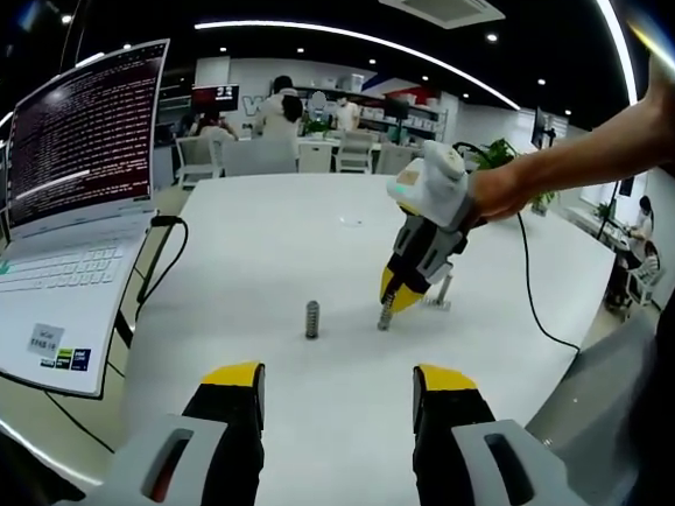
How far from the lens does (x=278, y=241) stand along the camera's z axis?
0.52 meters

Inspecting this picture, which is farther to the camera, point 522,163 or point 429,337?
point 429,337

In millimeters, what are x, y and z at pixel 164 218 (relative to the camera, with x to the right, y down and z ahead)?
(-211, -42, 246)

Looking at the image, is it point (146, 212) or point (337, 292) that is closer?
point (146, 212)

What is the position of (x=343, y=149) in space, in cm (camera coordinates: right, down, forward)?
(7.0, -133.6, 300.0)

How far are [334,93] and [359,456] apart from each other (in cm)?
605.3

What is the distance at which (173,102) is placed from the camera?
385.0cm

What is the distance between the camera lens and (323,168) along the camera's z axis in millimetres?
2995

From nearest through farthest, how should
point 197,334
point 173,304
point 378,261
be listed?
point 197,334
point 173,304
point 378,261

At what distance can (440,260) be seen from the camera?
0.25 m

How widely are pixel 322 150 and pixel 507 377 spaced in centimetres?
304.4

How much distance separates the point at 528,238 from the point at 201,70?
6.64 m

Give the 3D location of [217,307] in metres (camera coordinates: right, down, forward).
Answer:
(-0.180, 0.081, 0.333)

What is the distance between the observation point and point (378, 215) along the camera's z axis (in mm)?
728

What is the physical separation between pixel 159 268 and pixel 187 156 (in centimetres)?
217.0

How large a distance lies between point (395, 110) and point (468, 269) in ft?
14.21

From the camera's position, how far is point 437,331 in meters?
0.33

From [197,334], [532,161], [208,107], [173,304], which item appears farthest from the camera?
[208,107]

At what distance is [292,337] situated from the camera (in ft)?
1.00

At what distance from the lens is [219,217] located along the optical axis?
0.62 metres

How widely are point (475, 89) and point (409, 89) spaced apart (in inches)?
73.87

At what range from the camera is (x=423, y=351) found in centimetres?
29.7
